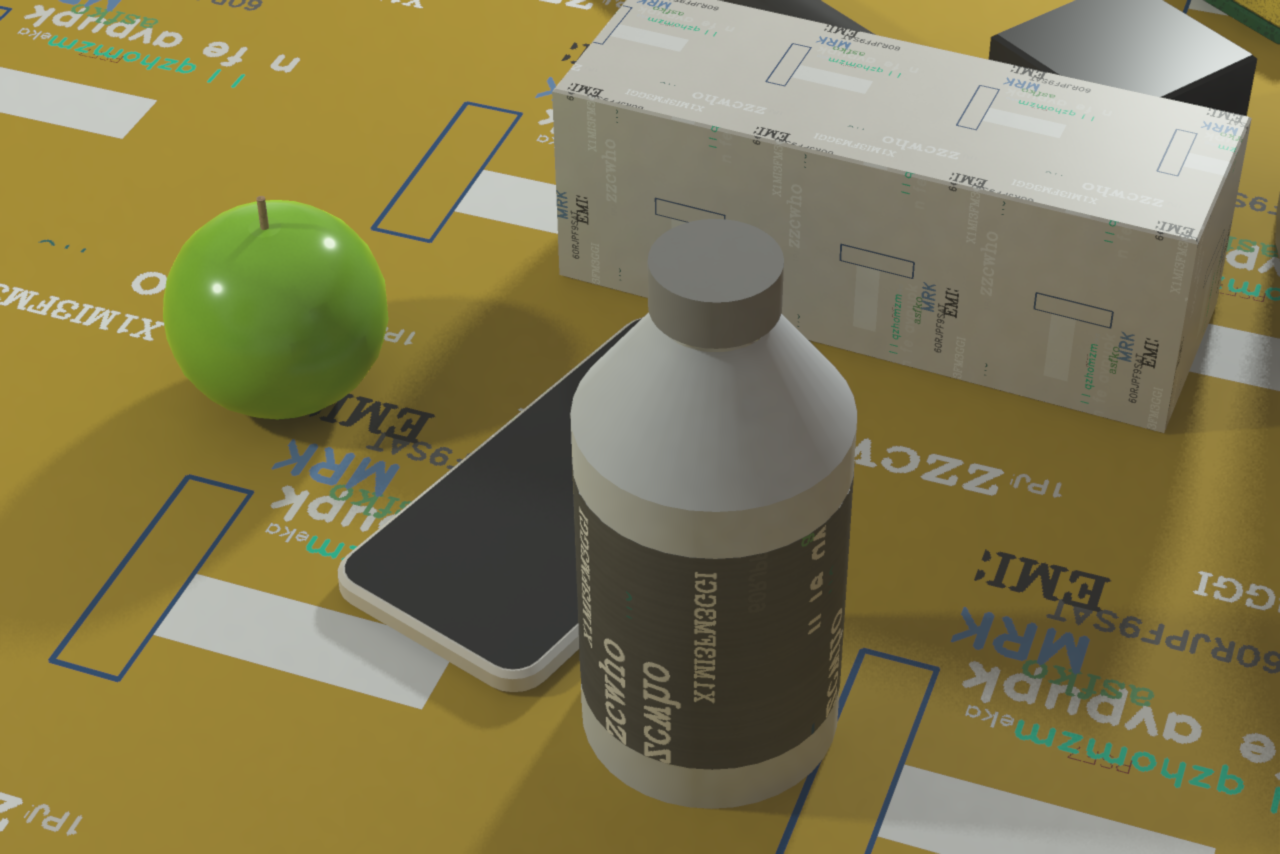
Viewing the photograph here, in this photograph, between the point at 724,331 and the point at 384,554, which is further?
the point at 384,554

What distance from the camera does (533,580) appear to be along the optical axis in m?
0.658

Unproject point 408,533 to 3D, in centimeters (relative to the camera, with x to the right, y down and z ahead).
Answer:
(-6.4, 2.9, 67.2)

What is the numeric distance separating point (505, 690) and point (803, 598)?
10.4cm

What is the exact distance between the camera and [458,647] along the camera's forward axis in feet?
2.102

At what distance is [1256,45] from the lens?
2.841 feet

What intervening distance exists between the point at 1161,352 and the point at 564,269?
7.47 inches

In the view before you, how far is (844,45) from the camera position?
740 millimetres

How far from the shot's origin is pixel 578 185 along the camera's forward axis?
0.743 metres

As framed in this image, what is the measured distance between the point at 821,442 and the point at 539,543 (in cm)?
14.1

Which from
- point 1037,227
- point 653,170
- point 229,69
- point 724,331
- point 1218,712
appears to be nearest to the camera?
point 724,331

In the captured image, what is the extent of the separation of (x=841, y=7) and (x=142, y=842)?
0.430 m

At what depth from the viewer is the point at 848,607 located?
661 millimetres

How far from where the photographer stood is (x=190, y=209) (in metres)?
0.799

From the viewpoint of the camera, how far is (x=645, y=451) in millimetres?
544

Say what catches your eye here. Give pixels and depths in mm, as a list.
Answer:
- box [910,197]: 695 mm

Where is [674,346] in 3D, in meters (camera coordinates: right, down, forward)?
(0.008, -0.018, 0.540)

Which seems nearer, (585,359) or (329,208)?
(585,359)
